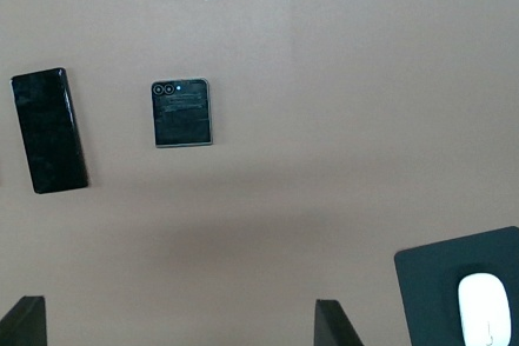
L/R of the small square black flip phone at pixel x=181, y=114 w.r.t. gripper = left
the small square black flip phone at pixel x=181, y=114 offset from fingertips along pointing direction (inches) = 16.4
